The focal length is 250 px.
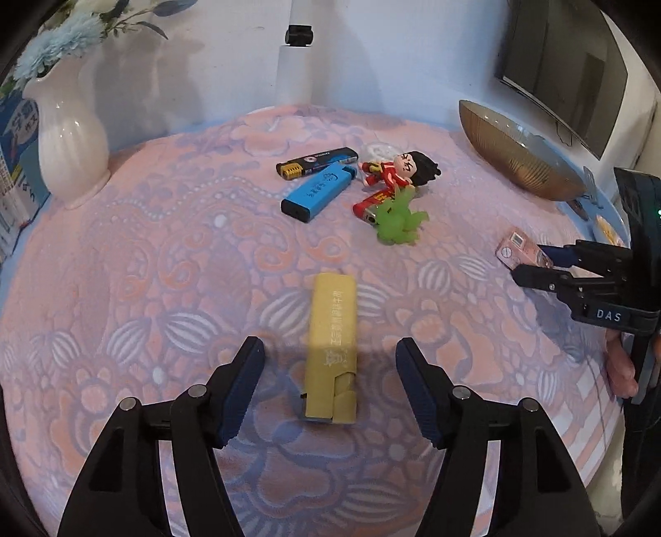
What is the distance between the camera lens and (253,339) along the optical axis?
10.9 cm

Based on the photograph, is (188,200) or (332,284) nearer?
(332,284)

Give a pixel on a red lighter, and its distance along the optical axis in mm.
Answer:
(368, 205), 184 mm

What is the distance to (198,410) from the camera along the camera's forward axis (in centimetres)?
6.3

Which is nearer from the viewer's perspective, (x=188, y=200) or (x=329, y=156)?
(x=188, y=200)

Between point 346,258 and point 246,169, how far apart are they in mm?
134

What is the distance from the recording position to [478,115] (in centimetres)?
32.5

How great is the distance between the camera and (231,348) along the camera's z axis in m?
0.118

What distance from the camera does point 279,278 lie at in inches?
5.76

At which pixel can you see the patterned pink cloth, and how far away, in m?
(145, 269), 0.136 m

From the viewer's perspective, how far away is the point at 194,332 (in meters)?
0.119

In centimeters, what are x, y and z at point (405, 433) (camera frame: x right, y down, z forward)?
(3.7, 7.5, 10.1)

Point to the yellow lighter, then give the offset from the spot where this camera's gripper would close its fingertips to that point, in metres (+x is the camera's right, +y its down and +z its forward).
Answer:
(333, 351), offset (0.003, 0.000, -0.018)

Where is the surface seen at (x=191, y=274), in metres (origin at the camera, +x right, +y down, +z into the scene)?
(-0.083, -0.001, 0.140)

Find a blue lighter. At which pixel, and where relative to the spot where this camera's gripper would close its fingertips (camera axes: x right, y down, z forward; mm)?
(318, 192), offset (-6, -98, 53)

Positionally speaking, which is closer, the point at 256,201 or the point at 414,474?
the point at 414,474

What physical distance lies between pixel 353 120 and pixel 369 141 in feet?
0.164

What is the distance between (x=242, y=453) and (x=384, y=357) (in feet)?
0.277

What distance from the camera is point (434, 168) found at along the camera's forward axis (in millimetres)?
195

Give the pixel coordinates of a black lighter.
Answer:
[316, 161]

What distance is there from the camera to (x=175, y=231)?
0.519ft

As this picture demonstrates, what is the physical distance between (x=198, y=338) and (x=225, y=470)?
6.9 centimetres
